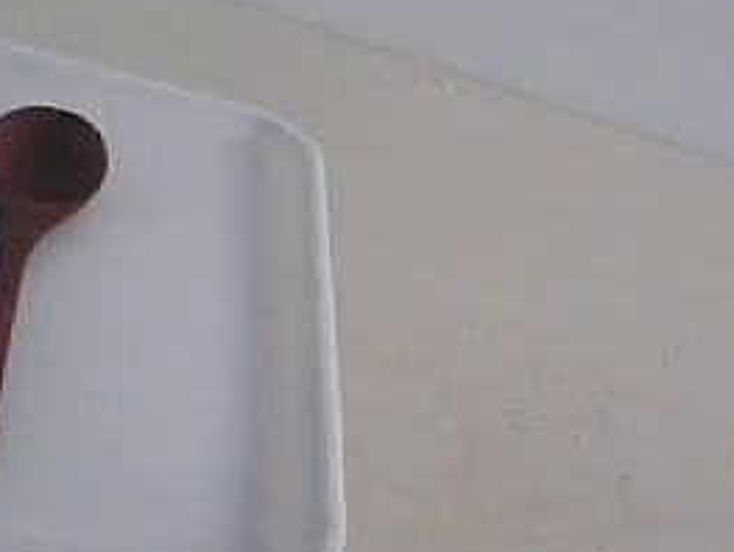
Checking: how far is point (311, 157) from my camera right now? 0.571 m
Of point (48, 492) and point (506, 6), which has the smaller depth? point (48, 492)
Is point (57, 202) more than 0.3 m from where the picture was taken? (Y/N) Y
